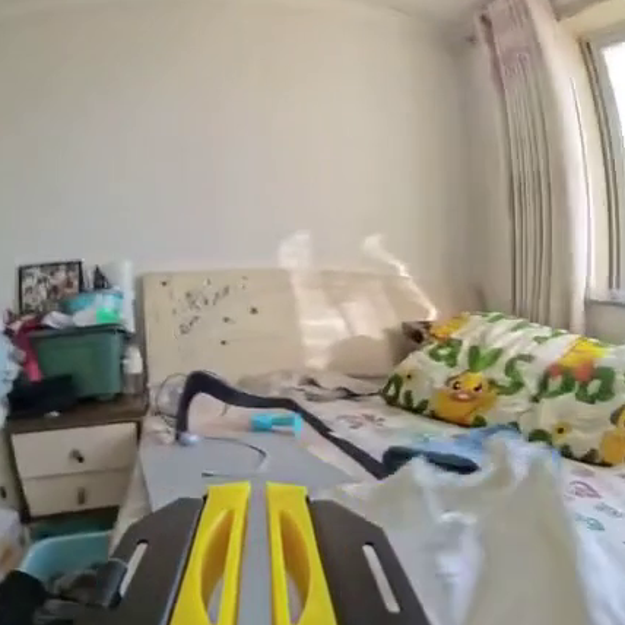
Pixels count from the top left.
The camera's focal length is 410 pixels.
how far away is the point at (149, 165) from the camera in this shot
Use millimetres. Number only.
1913
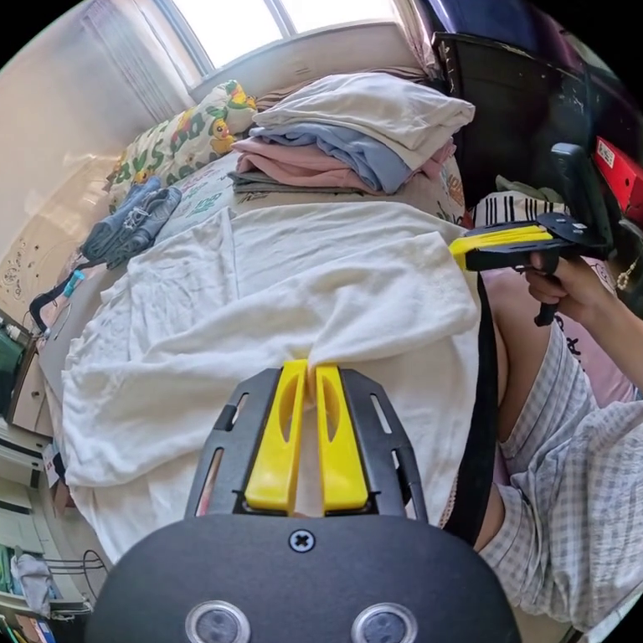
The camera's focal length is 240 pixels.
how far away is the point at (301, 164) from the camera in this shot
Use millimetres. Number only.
374
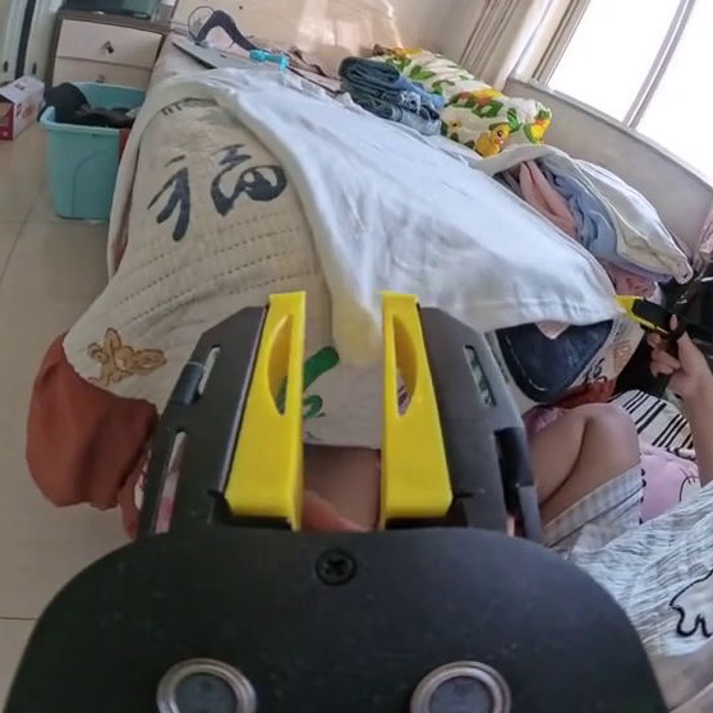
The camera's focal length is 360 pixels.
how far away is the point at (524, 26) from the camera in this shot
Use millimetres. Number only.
1378
